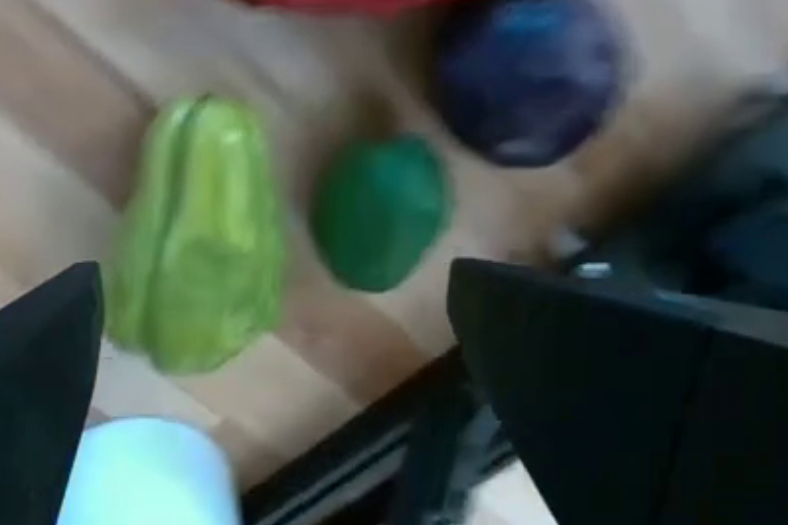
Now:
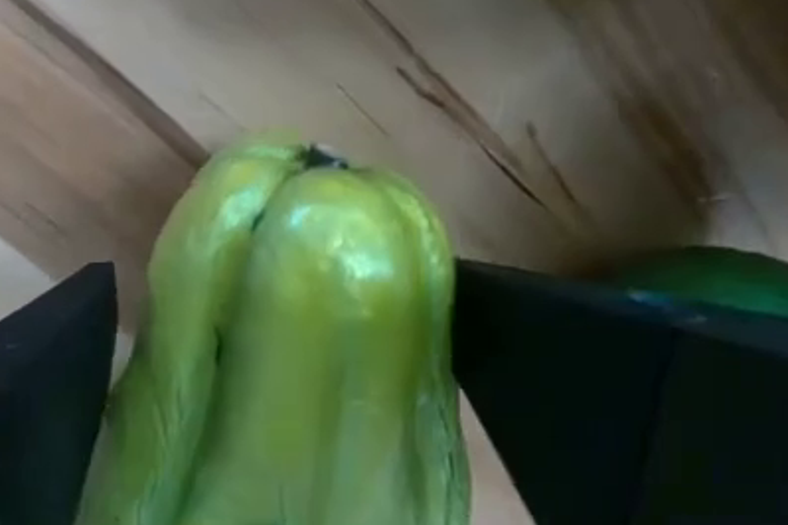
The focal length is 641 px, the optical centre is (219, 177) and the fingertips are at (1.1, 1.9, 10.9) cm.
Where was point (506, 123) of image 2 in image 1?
[290, 87]
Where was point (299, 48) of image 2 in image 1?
[199, 54]
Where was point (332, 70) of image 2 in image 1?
[213, 64]
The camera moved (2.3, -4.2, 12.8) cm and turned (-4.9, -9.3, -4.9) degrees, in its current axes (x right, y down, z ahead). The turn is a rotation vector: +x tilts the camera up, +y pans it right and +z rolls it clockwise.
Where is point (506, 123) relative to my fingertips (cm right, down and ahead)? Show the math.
In image 1: (290, 87)
Lens distortion: small
Without the rotation = (290, 87) rotated by (4.9, 9.3, 4.9) degrees = (411, 38)
Parallax in x = 411 − 506 = -95 px
Pixels from centre = 411 − 219 = 192 px
Depth = (focal length × move right − pixels from centre × move ahead) ÷ parallax = (641 × 2.3 − 192 × 12.8) ÷ (-95) = (1474.3 − 2457.6) ÷ (-95) = -983.3 ÷ (-95) = 10.4 cm
Right of the camera = (x − centre x) × depth ÷ focal length = (506 − 219) × 10.4 ÷ 641 = 4.7 cm
Down from the camera = (y − centre y) × depth ÷ focal length = (123 − 177) × 10.4 ÷ 641 = -0.9 cm
From the fingertips = (right, down, depth) − fingertips = (4.7, -0.9, 10.4) − (1.1, 1.9, 10.9) = (3.6, -2.8, -0.5) cm
If I closed now, would that point be between the fingertips? no
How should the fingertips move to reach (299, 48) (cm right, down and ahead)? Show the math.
In image 1: (199, 54)
Lens distortion: too large to triangulate
Depth ≈ 10.2 cm
Right of the camera = (x − centre x) × depth ÷ focal length = (299 − 219) × 10.2 ÷ 641 = 1.3 cm
Down from the camera = (y − centre y) × depth ÷ focal length = (48 − 177) × 10.2 ÷ 641 = -2.1 cm
From the fingertips = (right, down, depth) − fingertips = (1.3, -2.1, 10.2) − (1.1, 1.9, 10.9) = (0.2, -4.0, -0.7) cm
If I closed now, would that point be between the fingertips? no
